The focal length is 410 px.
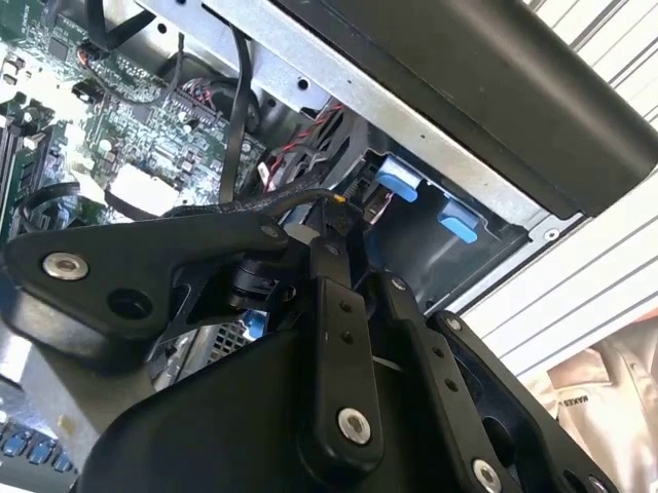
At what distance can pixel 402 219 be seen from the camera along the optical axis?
24.9cm

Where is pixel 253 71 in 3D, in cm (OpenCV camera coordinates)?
(-3.4, -8.0, 18.4)

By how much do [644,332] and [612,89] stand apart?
656 mm

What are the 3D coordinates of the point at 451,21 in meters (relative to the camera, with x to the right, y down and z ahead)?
(0.033, -0.061, 0.109)

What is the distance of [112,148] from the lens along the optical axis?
296 millimetres

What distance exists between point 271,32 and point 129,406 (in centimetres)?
9.8

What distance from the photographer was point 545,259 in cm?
36.4

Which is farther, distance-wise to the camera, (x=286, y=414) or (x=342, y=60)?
(x=342, y=60)

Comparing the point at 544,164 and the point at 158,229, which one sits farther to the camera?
the point at 544,164

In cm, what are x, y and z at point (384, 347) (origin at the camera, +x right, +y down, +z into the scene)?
(1.5, 2.7, 10.6)

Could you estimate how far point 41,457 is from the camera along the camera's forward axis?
342mm

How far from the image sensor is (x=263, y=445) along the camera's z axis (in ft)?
0.20

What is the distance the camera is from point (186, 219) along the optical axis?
0.10 metres

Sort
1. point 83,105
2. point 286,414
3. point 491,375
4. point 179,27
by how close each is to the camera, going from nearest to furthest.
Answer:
point 286,414 < point 491,375 < point 179,27 < point 83,105

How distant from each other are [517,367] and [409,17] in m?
0.44

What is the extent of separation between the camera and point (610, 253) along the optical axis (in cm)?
35.5

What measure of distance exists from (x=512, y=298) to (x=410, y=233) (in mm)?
216

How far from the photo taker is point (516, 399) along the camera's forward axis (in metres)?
0.09

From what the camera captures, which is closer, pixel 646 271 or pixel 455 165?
pixel 455 165

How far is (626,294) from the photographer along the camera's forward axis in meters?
0.38

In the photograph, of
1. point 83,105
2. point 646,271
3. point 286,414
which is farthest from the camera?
point 646,271

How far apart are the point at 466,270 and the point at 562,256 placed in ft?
0.78

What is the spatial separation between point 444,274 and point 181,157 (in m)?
0.21
